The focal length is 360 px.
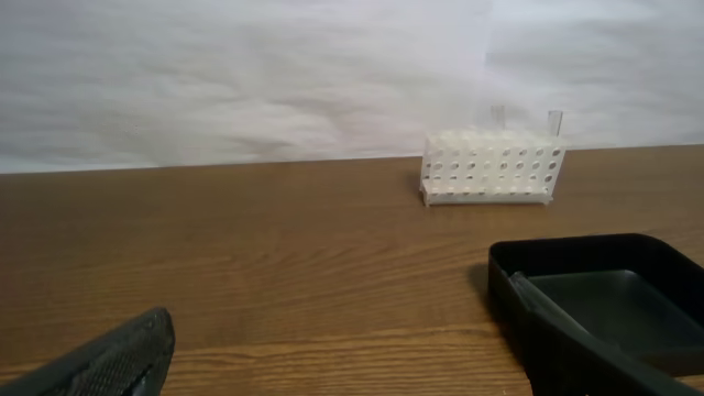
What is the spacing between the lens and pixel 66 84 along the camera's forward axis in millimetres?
541

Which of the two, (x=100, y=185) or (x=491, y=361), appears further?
(x=100, y=185)

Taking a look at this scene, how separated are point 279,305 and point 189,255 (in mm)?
138

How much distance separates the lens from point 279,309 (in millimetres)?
333

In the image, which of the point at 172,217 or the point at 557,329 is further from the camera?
the point at 172,217

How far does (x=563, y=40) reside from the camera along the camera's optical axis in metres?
0.575

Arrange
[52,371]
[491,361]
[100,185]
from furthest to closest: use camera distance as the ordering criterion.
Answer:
[100,185]
[491,361]
[52,371]

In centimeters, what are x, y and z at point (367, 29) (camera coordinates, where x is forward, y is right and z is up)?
(54.0, 3.4, 25.8)

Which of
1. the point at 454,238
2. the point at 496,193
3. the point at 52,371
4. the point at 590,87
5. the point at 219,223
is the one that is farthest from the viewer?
the point at 590,87

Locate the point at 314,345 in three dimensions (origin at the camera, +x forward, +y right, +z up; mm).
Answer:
(298, -26, -123)

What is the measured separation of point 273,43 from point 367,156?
244 mm

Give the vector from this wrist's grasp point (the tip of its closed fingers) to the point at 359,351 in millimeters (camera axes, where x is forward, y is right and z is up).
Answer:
(196, 11, -90)

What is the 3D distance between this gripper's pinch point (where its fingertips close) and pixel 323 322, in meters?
0.236

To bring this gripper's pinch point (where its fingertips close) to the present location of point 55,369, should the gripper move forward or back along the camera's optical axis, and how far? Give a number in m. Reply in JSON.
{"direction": "back", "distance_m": 0.033}

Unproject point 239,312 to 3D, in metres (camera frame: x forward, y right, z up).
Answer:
(0.331, -0.099, -0.106)

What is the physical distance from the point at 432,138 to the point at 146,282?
383mm

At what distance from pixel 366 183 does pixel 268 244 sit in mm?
202

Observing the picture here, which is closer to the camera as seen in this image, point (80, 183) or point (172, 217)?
point (172, 217)

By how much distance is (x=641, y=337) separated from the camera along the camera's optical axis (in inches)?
11.97

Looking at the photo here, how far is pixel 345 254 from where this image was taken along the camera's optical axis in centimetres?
40.4

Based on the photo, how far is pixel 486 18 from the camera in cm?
54.7

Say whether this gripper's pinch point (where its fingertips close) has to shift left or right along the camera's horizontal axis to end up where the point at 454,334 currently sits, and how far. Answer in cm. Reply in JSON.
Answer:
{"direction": "right", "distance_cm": 9.4}

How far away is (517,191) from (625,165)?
11.28 inches

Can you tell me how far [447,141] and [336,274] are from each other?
0.232m

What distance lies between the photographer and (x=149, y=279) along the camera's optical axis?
0.370 m

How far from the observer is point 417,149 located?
64.7 cm

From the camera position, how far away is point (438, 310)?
330mm
